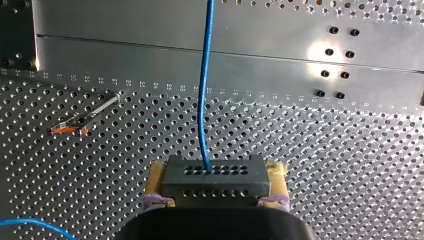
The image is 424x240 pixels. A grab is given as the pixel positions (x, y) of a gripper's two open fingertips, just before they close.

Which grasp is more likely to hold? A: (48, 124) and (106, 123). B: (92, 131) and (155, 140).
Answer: A

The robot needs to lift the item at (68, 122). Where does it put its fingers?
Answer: [[74, 108], [78, 137]]

